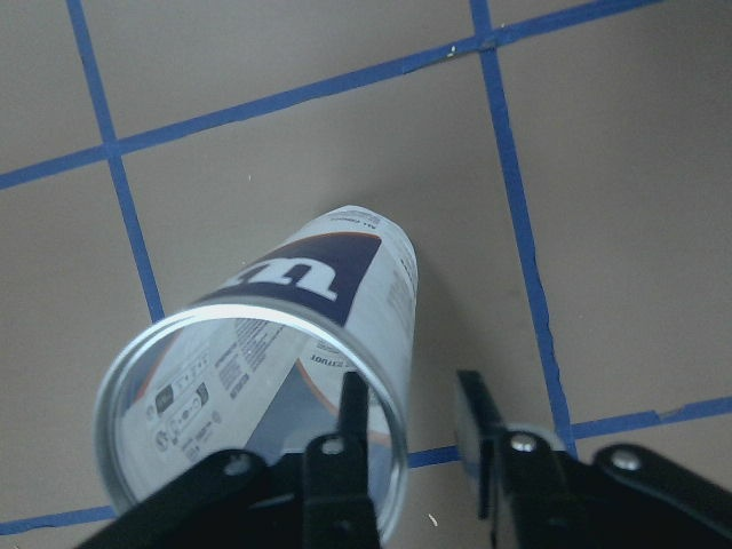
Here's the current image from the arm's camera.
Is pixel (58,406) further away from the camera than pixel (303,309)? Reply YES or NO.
YES
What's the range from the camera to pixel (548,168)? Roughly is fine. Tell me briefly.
31 cm from the camera.
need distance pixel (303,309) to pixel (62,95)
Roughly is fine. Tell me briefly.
It's about 30 cm.
